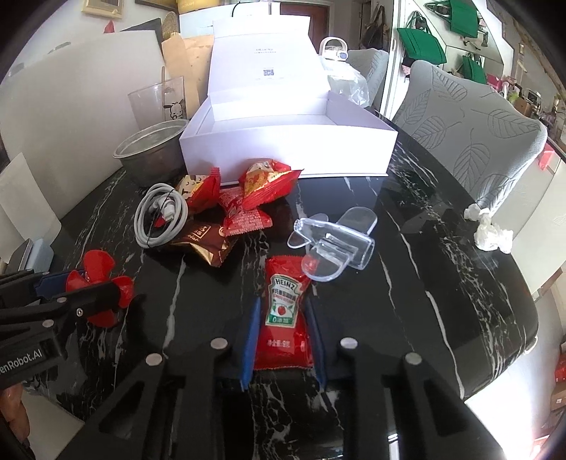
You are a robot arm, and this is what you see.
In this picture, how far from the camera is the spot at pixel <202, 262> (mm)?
151 mm
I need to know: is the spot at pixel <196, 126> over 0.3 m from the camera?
No
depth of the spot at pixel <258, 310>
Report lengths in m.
0.104 m
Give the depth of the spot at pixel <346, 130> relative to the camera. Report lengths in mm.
181 mm
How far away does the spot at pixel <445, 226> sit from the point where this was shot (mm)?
178 mm
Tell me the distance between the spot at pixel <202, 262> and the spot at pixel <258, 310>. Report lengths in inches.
2.7 in
